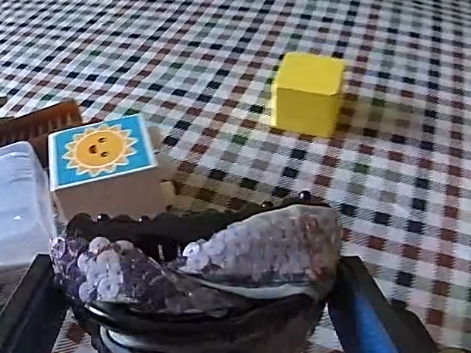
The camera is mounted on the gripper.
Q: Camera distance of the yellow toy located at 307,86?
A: about 199 mm
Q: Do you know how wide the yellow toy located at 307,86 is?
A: about 30 mm
